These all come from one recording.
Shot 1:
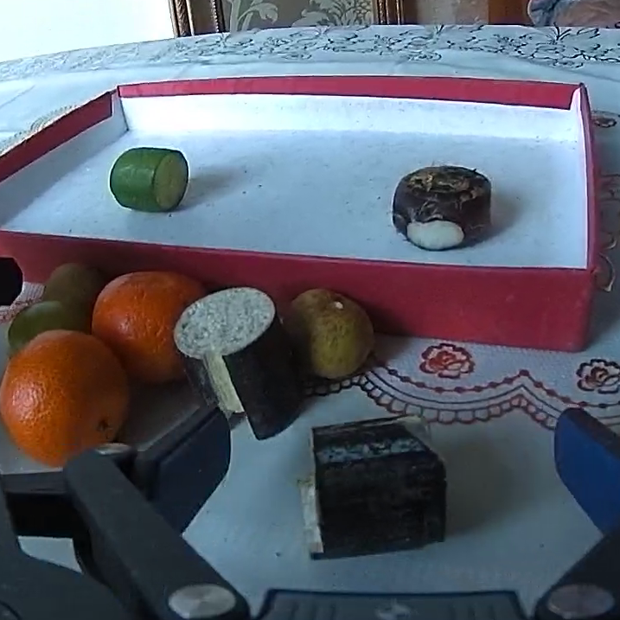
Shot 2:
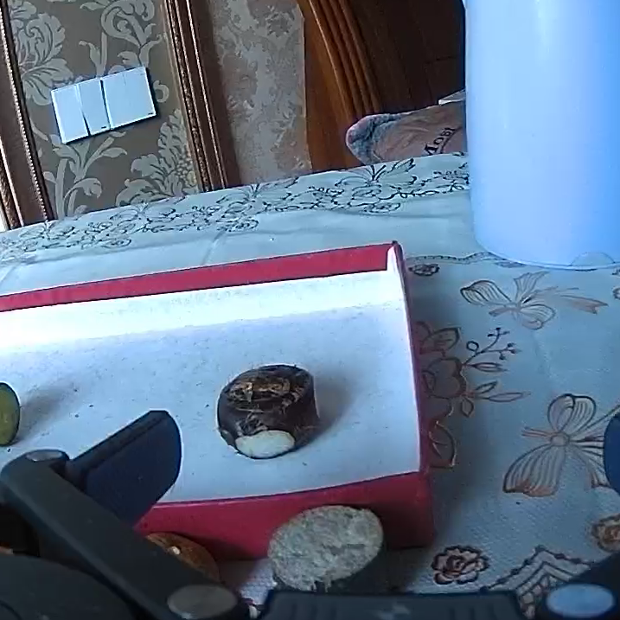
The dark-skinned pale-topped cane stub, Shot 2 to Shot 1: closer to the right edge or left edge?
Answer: Right edge
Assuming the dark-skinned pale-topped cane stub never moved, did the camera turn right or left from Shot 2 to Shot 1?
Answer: Left
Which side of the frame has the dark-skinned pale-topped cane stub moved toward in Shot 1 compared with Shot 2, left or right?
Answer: Right
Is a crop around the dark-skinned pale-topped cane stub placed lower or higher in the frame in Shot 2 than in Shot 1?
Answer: Lower
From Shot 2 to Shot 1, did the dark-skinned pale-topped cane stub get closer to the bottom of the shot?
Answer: No
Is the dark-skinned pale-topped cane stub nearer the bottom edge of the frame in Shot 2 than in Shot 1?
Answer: Yes
